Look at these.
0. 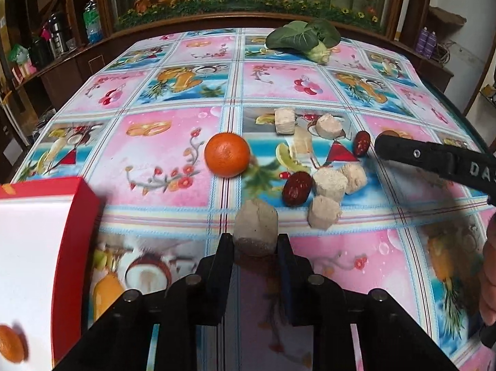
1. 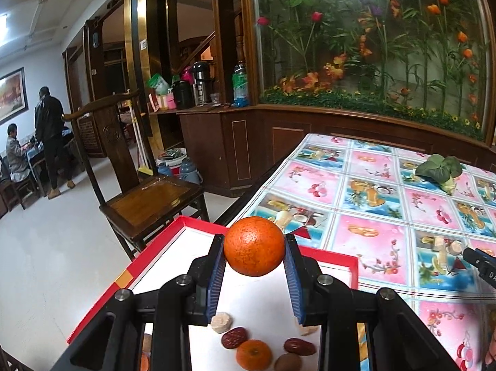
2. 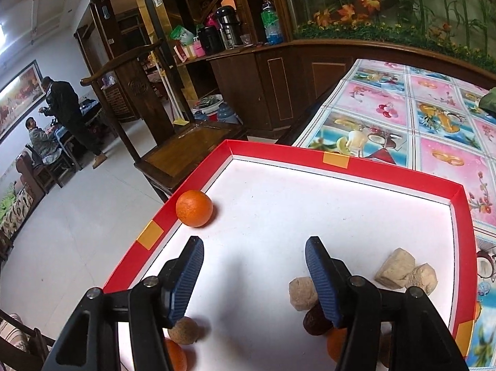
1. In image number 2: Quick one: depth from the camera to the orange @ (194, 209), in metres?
0.178 m
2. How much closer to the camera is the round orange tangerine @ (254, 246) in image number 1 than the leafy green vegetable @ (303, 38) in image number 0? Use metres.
0.211 m
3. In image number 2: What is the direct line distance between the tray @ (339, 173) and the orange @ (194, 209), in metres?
0.139 m
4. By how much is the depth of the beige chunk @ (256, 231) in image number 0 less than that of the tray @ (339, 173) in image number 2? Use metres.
0.080 m
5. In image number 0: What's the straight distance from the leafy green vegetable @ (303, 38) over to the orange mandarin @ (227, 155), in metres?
0.319 m
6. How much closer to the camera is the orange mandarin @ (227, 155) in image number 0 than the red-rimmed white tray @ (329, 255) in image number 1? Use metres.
0.098 m
